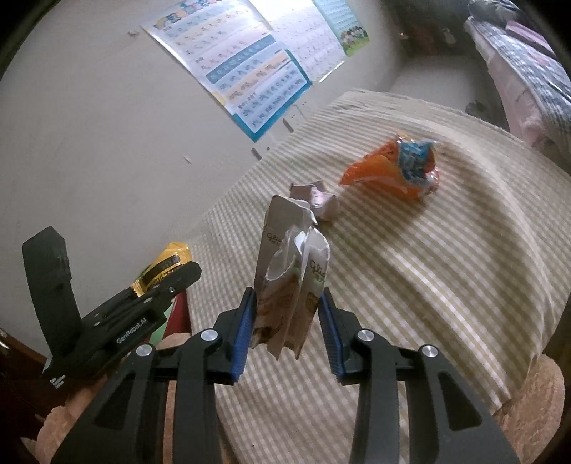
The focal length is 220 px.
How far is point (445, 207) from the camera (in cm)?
18.5
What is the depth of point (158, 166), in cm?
50.1
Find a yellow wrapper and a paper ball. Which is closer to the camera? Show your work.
Yellow wrapper: at (164, 262), depth ≈ 18.0 cm
Paper ball: at (318, 198), depth ≈ 24.3 cm
Compare the depths: 18.0 < 24.3
Closer to the camera: yellow wrapper
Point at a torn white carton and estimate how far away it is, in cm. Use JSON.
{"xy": [291, 282], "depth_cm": 10.5}
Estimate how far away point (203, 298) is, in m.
0.317
